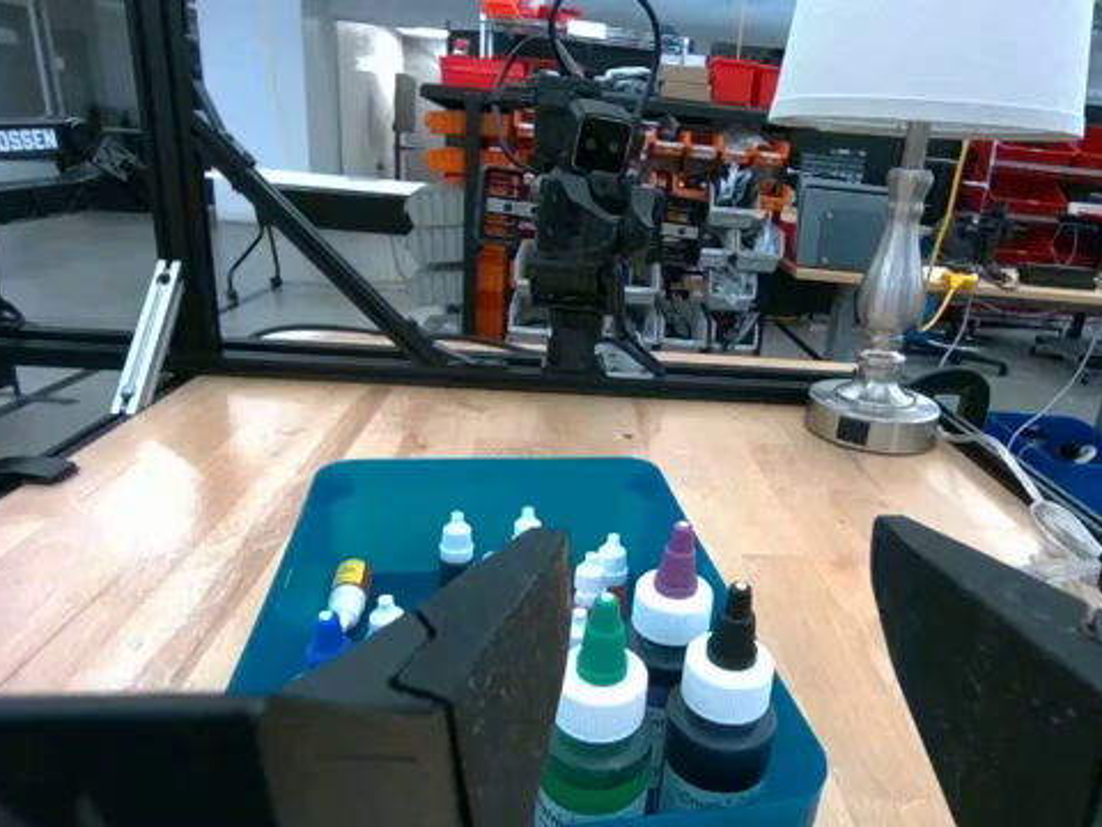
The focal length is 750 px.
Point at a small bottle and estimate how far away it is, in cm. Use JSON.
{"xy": [458, 547], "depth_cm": 38.2}
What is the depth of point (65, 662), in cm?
33.5
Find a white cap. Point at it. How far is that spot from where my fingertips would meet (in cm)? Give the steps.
Where the fingertips would meet: at (722, 542), depth ≈ 10.9 cm
White cap: at (728, 697), depth ≈ 21.4 cm
Forward = object depth − fingertip depth = 21.4 − 10.9 = 10.5 cm
Right of the fingertips ≈ 1.2 cm
Down from the fingertips ≈ 6.2 cm
Total distance = √(forward² + right² + down²) = √(10.5² + 1.2² + 6.2²) = 12.3 cm
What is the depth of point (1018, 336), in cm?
413.3
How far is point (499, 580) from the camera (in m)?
0.081
